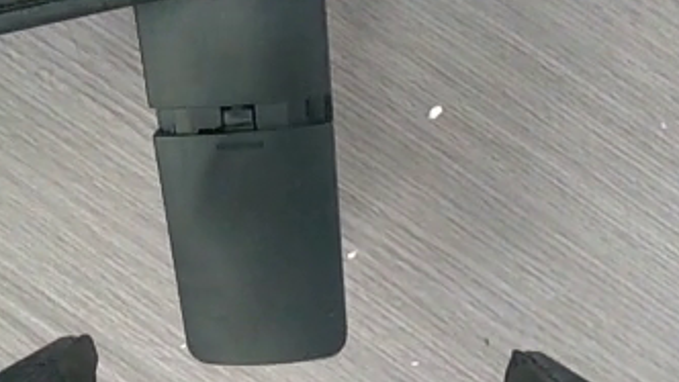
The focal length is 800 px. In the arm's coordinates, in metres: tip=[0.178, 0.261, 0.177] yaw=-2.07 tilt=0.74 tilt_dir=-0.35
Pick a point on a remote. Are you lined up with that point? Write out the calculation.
Remote: pixel (248, 237)
Where the gripper would land, going straight down: (318, 328)
Offset right in the image ~ -0.015 m
Offset up in the image ~ 0.021 m
Image right, in the arm's axes = (cos(yaw), sin(yaw)) = (cos(-2.07), sin(-2.07)) = (-0.479, -0.878)
Image up, in the arm's axes = (-sin(yaw), cos(yaw)) = (0.878, -0.479)
Move = offset right * image right + offset up * image up = -0.015 * (-0.479, -0.878) + 0.021 * (0.878, -0.479) = (0.026, 0.003) m
New position = tip + move = (0.178, 0.261) + (0.026, 0.003) = (0.204, 0.264) m
Length of the move = sqrt(0.026**2 + 0.003**2) = 0.026 m
Lined up (within 0.02 m)? 0.026 >= 0.02, so no
